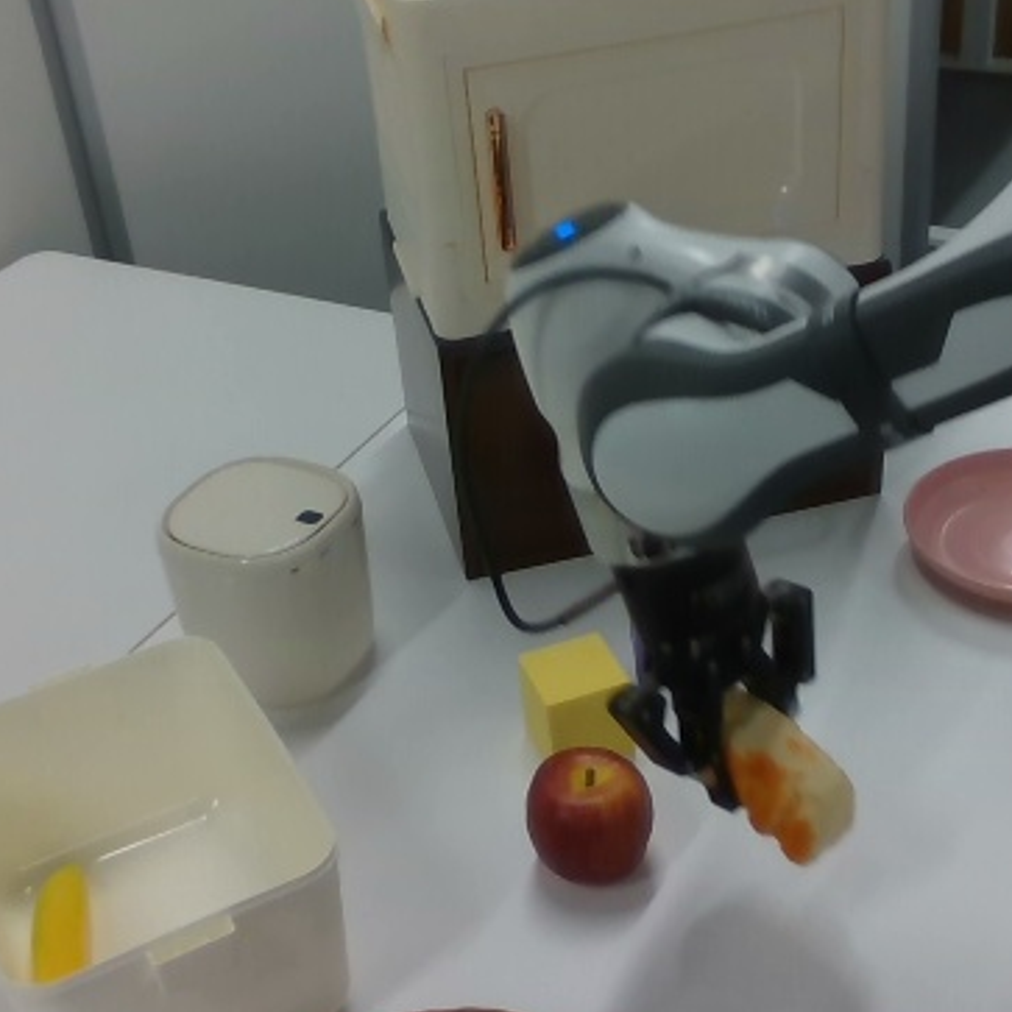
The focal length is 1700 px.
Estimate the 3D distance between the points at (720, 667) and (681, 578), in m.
0.071
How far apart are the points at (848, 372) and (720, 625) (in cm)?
25.6
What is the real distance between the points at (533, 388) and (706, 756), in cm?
23.9
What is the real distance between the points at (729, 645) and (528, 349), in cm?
21.6
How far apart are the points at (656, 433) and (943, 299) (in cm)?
13.5
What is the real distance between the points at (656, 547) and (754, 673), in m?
0.141
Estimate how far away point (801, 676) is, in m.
0.977
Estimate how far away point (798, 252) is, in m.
0.804
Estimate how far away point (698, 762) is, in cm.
95.2
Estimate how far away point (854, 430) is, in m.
0.694
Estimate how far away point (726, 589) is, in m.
0.900
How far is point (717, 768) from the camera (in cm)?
95.8
